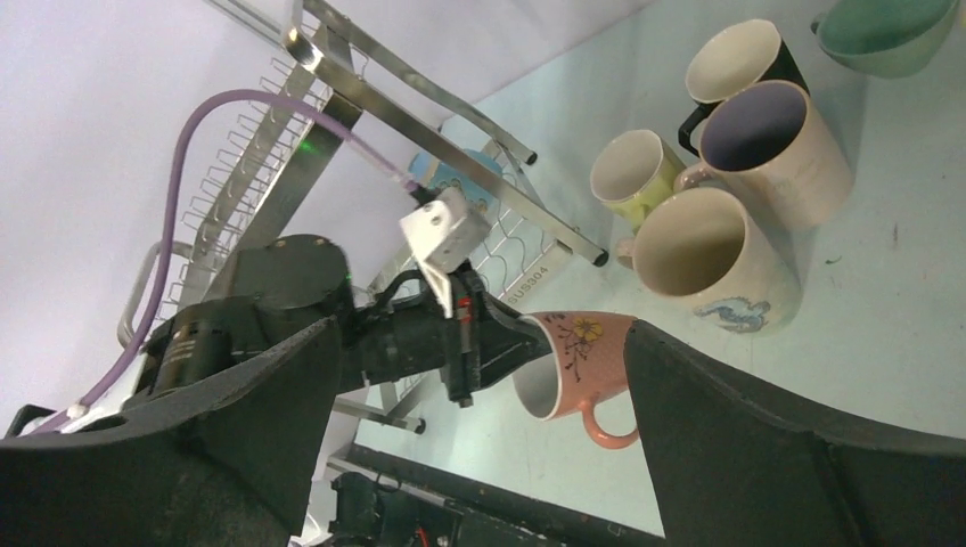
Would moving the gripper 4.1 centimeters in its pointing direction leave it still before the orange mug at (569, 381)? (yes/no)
yes

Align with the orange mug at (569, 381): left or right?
right

